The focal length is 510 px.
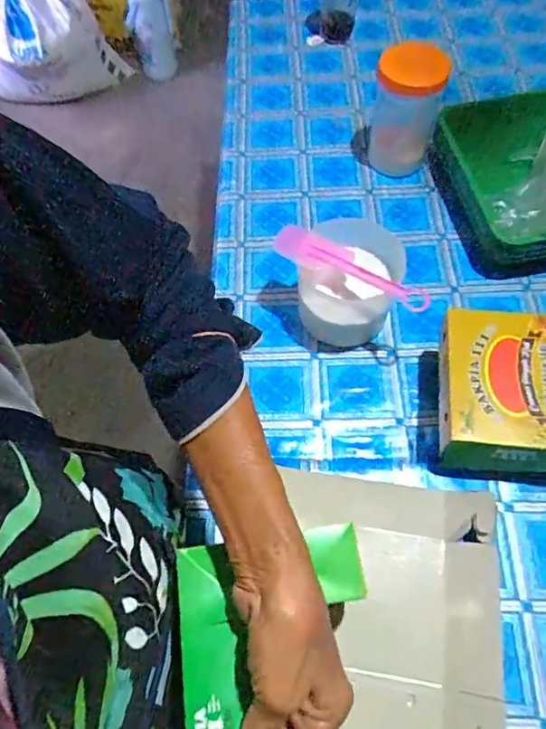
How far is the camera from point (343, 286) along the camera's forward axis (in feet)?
2.037

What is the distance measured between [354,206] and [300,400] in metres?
0.332

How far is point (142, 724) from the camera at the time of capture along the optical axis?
32.9cm

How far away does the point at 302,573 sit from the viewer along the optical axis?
300 millimetres

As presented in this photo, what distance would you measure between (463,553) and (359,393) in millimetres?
224

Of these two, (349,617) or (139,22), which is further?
(139,22)

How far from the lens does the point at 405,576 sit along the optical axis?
0.499 m

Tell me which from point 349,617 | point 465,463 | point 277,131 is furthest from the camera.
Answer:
point 277,131

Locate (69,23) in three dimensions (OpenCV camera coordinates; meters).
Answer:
(-0.716, -1.196, 1.800)

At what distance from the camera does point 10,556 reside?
19.9 centimetres

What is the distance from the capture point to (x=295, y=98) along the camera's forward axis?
93.8 centimetres

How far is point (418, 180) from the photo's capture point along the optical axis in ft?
2.733

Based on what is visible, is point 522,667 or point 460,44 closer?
point 522,667

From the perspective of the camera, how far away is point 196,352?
0.337 m

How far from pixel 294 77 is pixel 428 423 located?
720mm

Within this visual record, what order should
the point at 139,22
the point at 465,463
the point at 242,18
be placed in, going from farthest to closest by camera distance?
1. the point at 139,22
2. the point at 242,18
3. the point at 465,463

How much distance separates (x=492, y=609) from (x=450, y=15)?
953mm

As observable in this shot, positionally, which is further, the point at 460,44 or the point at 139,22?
the point at 139,22

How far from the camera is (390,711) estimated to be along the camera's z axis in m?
0.453

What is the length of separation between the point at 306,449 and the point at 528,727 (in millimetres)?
329

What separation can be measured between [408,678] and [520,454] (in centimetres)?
23.2

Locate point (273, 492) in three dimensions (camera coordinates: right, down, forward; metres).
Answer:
(0.000, 0.079, 0.317)

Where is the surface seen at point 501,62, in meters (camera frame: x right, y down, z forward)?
(0.438, -0.579, 0.984)
